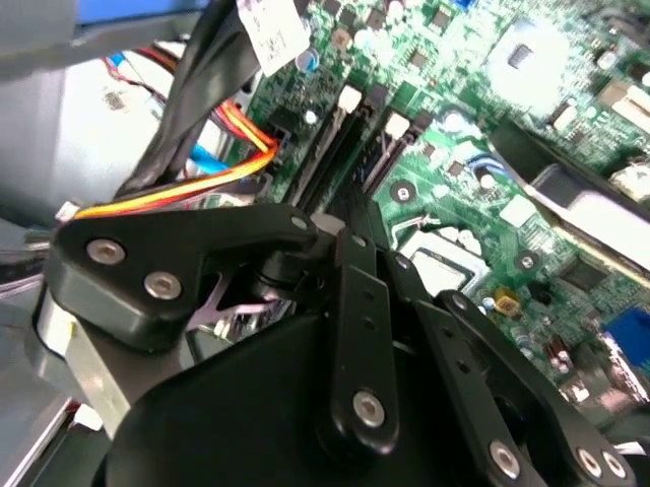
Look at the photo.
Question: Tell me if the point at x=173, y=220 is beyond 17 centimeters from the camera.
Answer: No

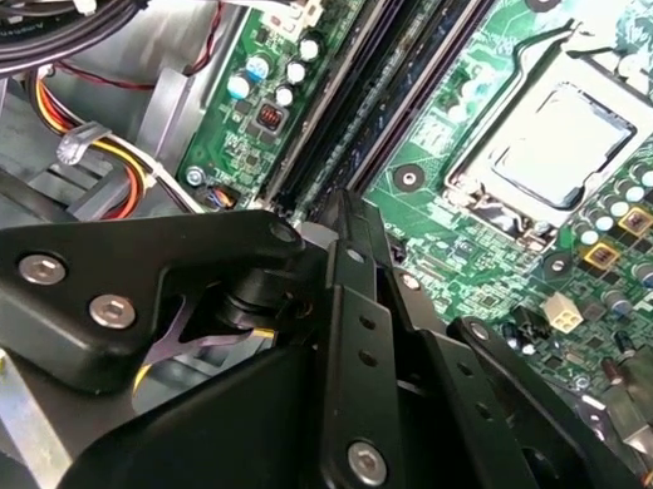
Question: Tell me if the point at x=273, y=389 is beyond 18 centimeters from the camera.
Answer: No

